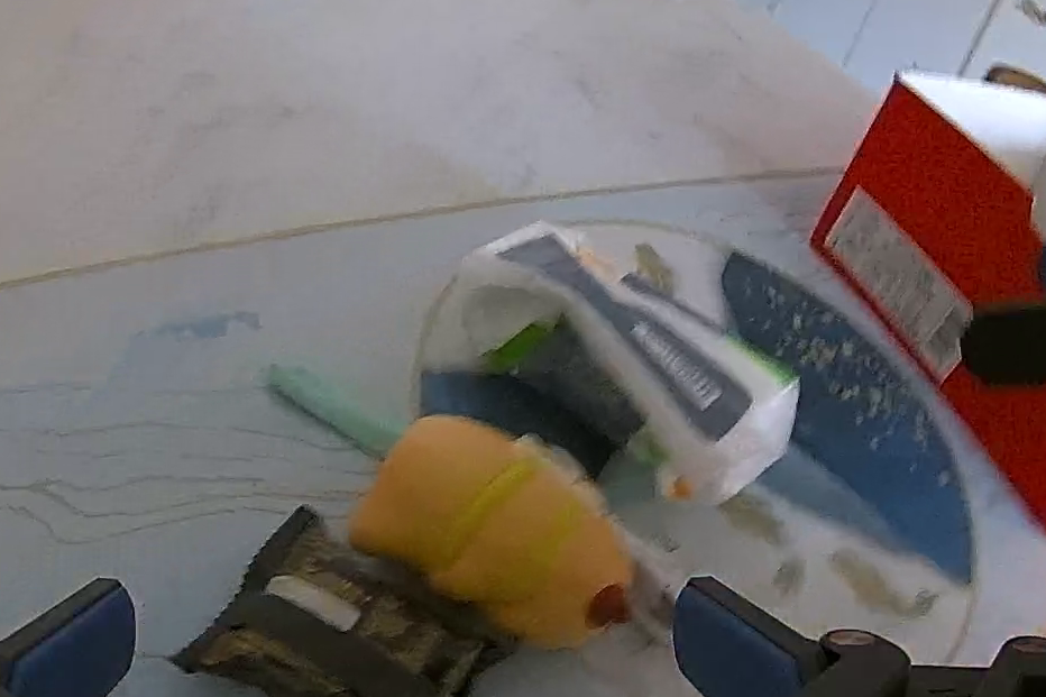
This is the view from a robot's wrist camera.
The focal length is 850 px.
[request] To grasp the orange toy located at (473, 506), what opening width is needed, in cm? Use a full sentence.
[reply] The orange toy located at (473, 506) measures 4 cm across.
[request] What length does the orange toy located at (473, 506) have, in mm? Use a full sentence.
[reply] Physically, the orange toy located at (473, 506) is about 72 mm in length.
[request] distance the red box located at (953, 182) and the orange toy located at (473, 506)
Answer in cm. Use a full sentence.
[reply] distance from the red box located at (953, 182) to the orange toy located at (473, 506) is roughly 29 cm
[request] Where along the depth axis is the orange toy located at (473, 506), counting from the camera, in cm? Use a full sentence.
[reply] The estimated depth of the orange toy located at (473, 506) from the camera is 21 cm.
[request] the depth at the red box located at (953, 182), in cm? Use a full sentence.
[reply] The red box located at (953, 182) is at a depth of 32 cm.
